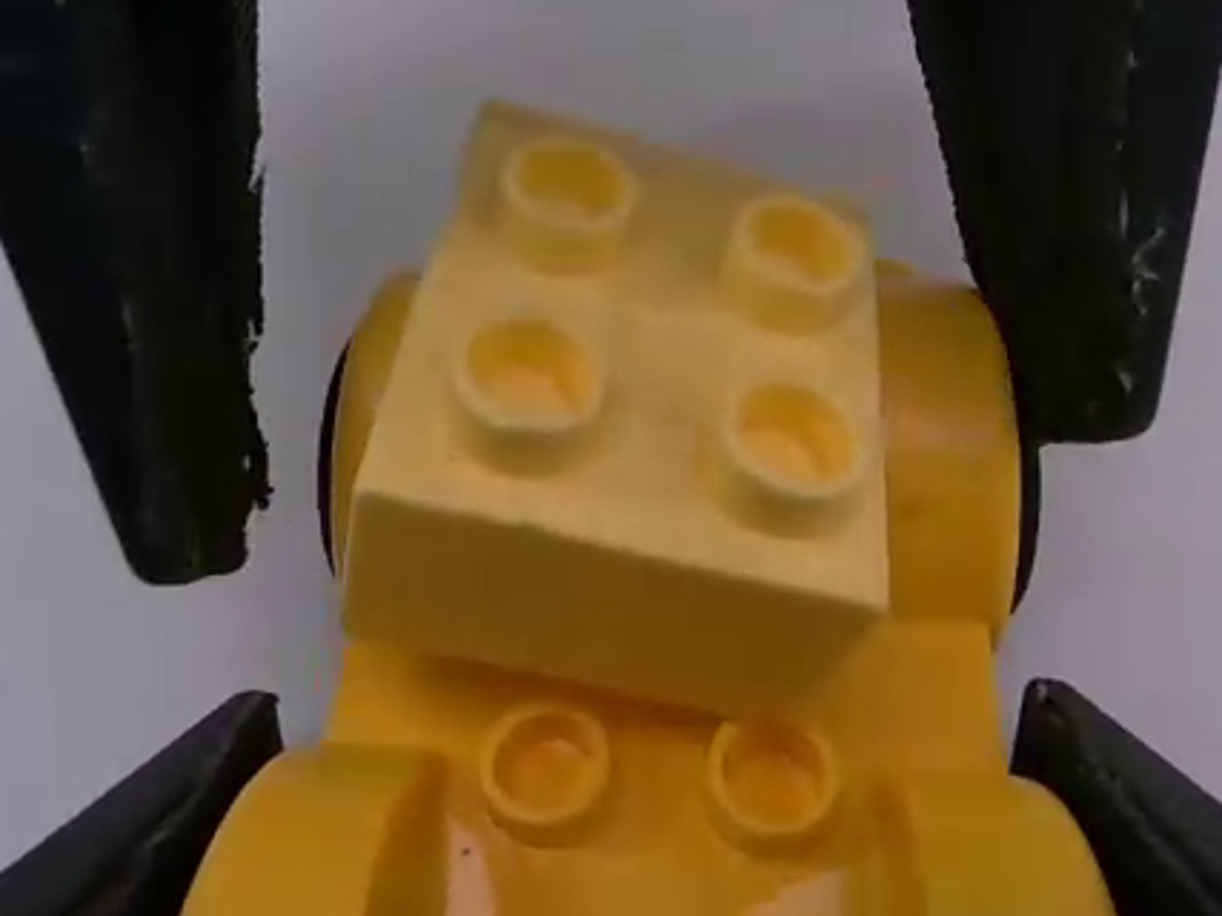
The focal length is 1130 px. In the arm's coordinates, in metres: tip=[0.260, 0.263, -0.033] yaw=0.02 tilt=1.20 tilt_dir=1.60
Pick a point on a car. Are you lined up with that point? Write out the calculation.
Car: at (656, 885)
Spot straight below the gripper: (652, 751)
Gap right in the picture ≈ 0.001 m
Gap up in the picture ≈ -0.015 m
Picture right, in the arm's axes = (cos(yaw), sin(yaw)) = (cos(0.02), sin(0.02)) = (1.000, 0.020)
Picture up, in the arm's axes = (-sin(yaw), cos(yaw)) = (-0.020, 1.000)
Move = gap right × picture right + gap up × picture up = 0.001 × (1.000, 0.020) + (-0.015) × (-0.020, 1.000) = (0.001, -0.015) m
New position = tip + move = (0.260, 0.263) + (0.001, -0.015) = (0.261, 0.248) m
Distance to move = √(0.001² + (-0.015)²) = 0.015 m
Lined up (within 0.02 m)? 0.015 < 0.02, so yes
